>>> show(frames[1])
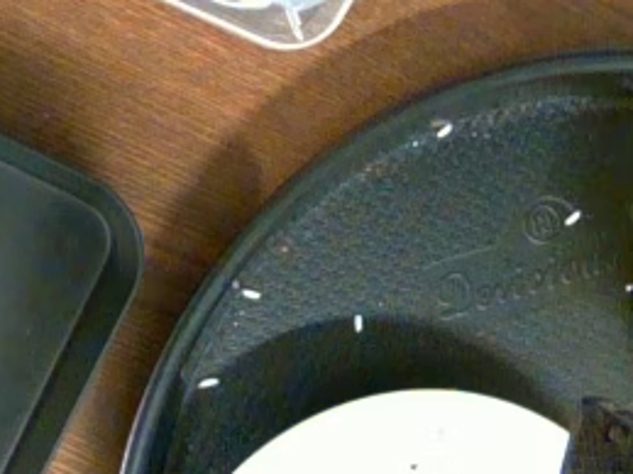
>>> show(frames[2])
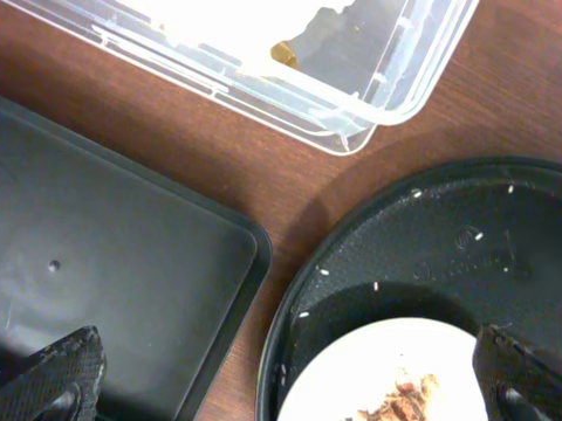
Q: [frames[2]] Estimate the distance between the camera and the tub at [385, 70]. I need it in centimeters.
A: It's roughly 28.8 centimeters from the lens.
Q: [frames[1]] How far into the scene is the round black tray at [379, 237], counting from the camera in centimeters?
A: It's roughly 29.8 centimeters from the lens.
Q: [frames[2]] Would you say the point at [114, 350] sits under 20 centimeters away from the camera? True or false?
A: false
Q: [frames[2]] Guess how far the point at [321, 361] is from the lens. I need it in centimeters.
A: Around 26.6 centimeters.
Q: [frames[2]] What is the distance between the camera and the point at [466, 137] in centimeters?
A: It's about 29.6 centimeters away.
